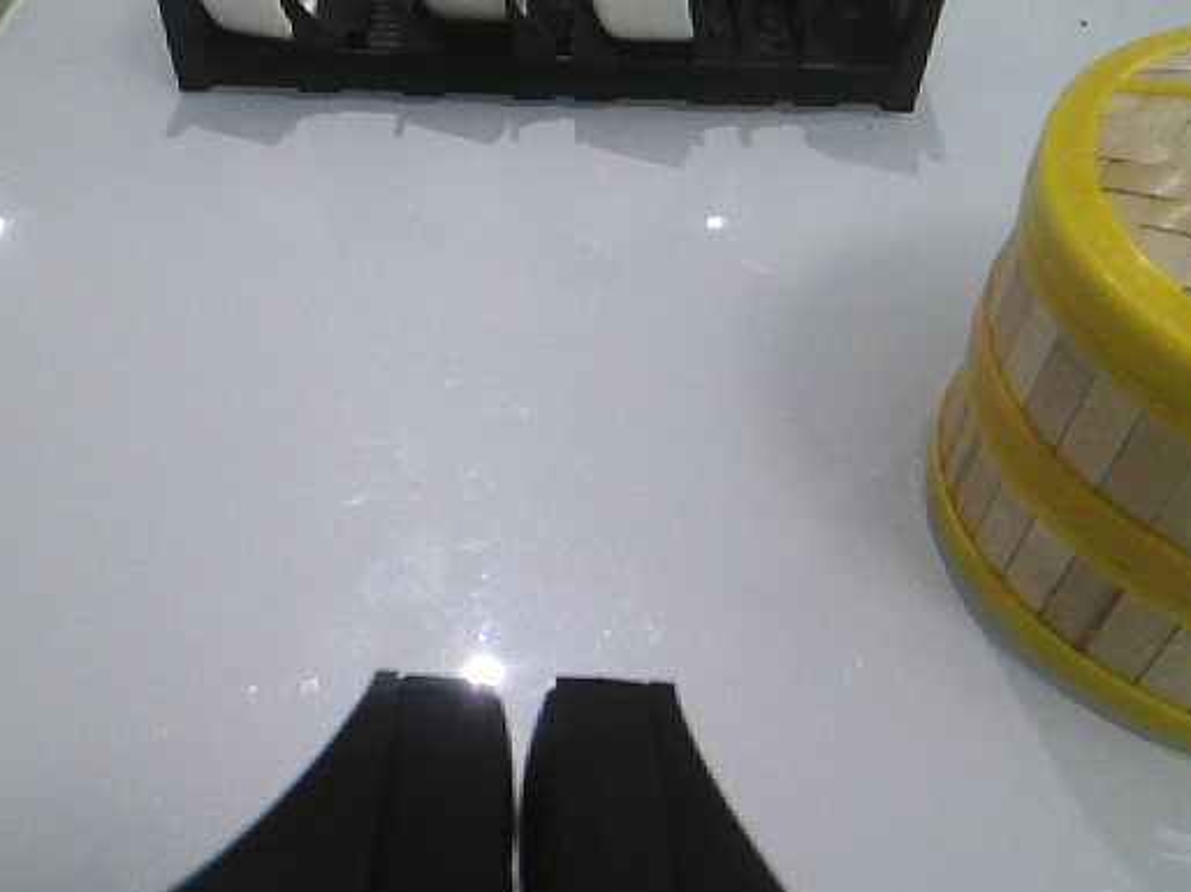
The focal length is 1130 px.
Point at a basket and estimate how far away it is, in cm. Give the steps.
Location: (1092, 469)
Edges: (1094, 66), (1094, 696)
Apparent span = 696 - 66 = 630 px
Physical span ≈ 20.9 cm
Distance = focal length × physical span / apparent span = 1130 × 20.9 / 630 = 37.5 cm
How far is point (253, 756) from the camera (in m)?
0.376
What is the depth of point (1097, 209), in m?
0.332
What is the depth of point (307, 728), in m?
0.382
